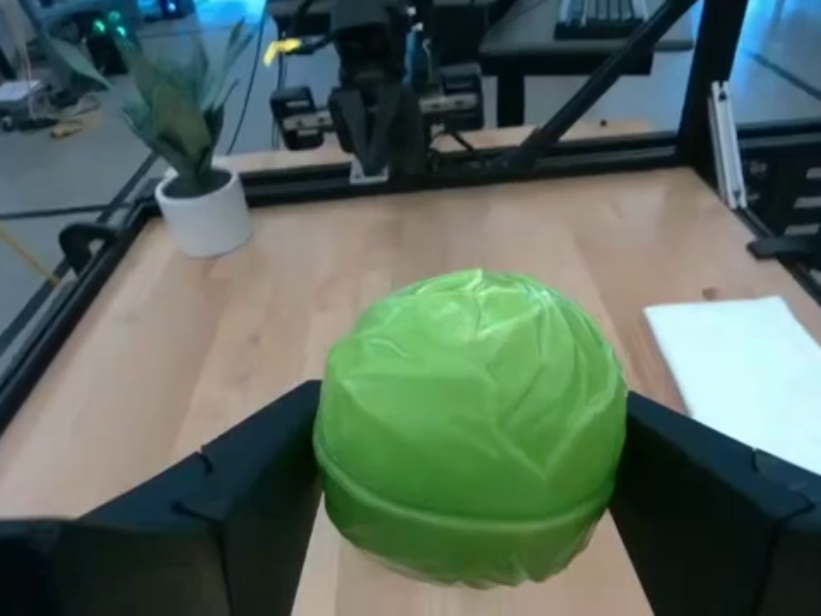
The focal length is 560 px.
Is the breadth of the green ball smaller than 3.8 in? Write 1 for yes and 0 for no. 1
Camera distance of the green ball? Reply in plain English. The depth at the green ball is 2.8 in.
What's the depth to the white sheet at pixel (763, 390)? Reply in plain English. The white sheet is at a depth of 16.1 in.
